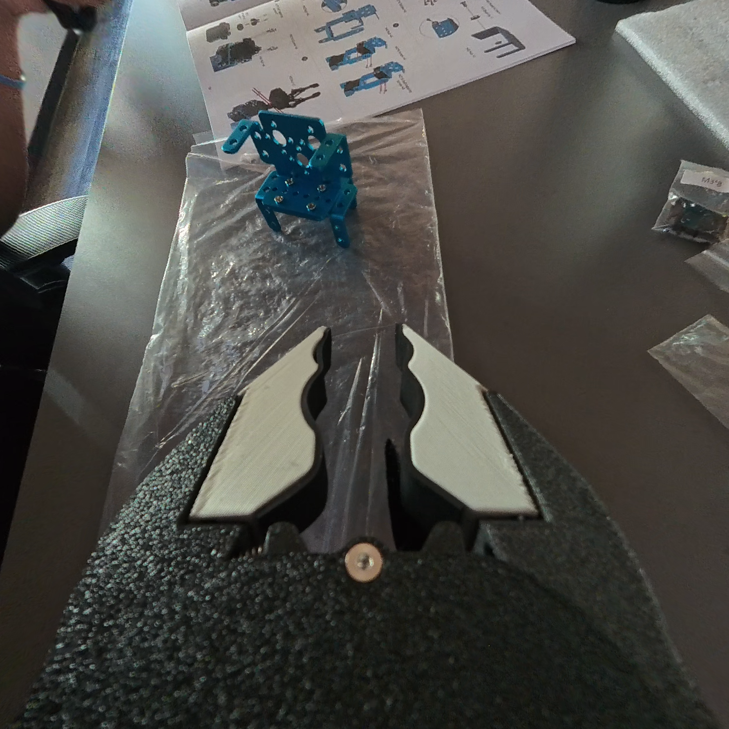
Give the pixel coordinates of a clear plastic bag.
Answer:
(301, 293)

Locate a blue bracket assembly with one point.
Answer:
(303,175)

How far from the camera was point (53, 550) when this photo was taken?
154 millimetres

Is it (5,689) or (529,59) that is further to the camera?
(529,59)

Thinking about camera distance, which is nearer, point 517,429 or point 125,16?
point 517,429

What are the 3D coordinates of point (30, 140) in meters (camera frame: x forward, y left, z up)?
(1.568, 1.644, 1.101)

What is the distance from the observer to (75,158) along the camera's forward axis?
1.540 m

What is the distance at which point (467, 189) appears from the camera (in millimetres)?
199

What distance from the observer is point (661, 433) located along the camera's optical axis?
0.136 metres

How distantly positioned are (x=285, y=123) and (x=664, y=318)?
20.9 centimetres

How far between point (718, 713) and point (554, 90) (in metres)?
0.332

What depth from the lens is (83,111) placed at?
168.1 cm

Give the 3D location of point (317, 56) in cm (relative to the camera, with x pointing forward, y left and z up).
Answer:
(27.1, 4.0, 26.6)

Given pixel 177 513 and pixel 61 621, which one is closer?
pixel 177 513

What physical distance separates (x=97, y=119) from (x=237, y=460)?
2430 mm

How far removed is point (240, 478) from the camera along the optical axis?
0.070 m

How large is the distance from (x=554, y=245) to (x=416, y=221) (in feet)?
0.264

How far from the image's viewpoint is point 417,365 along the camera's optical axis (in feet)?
0.346

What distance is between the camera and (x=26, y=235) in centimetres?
43.1
